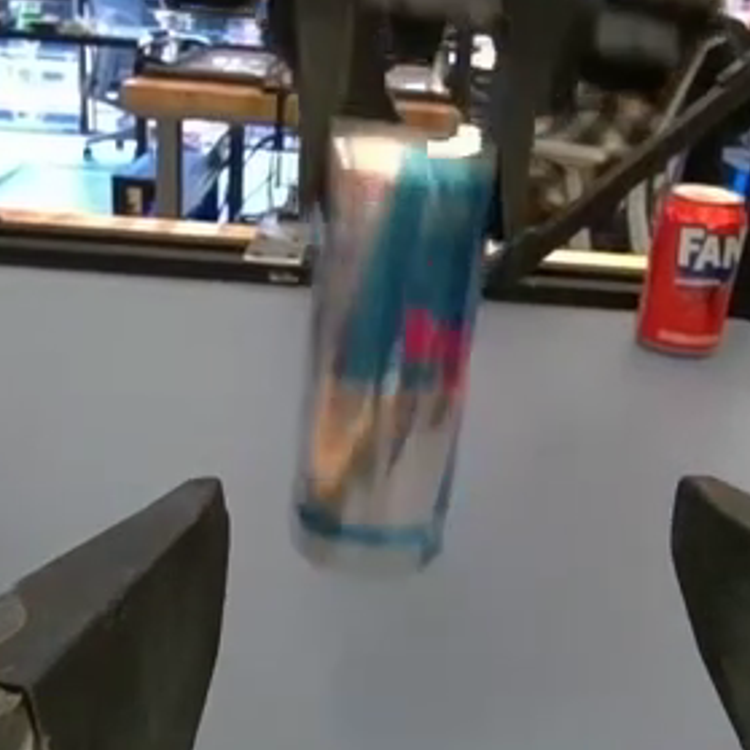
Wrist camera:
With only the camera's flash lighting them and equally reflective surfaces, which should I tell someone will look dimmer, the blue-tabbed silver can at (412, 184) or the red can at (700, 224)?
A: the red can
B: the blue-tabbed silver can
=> A
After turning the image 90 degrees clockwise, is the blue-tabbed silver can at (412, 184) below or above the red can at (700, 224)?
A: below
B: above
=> B
